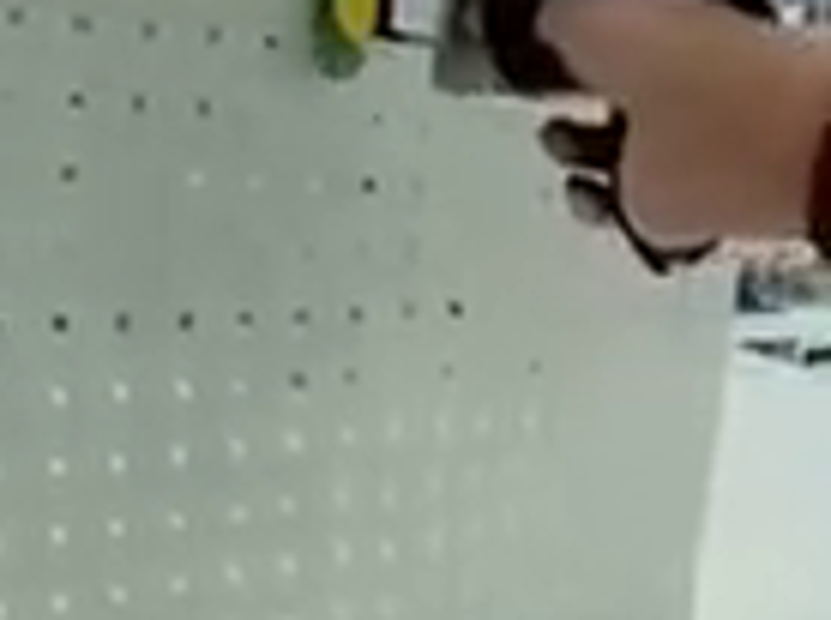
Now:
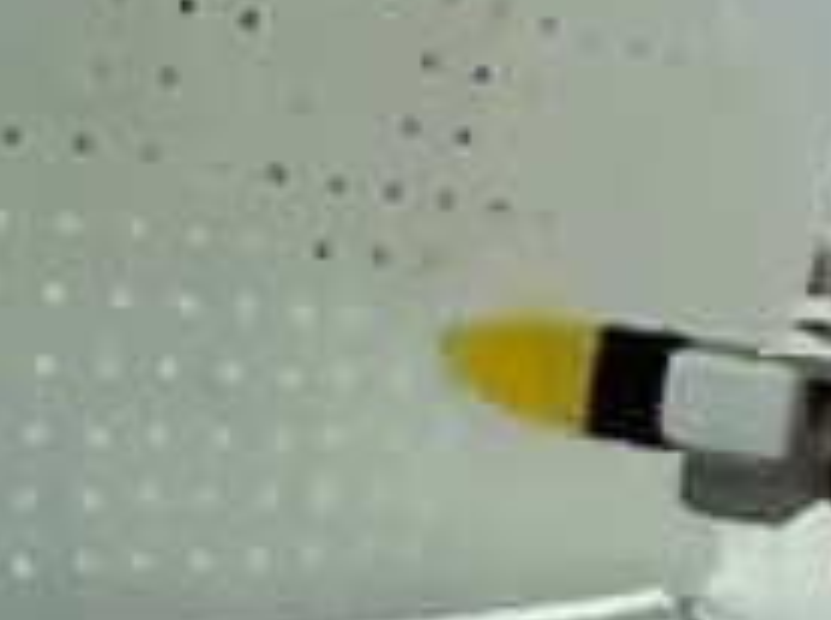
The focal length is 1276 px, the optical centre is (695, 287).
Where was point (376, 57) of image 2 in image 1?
[269, 180]
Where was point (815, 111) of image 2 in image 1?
hidden
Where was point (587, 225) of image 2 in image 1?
[499, 308]
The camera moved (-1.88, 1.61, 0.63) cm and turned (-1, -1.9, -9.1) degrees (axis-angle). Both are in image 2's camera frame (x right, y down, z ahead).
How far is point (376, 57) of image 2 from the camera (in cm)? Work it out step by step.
Match in image 1: (269, 180)
Lens distortion: too large to triangulate
Estimated depth ≈ 45.1 cm
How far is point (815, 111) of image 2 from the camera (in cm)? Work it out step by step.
Match in image 1: hidden, so can't triangulate
Estimated depth ≈ 64.1 cm
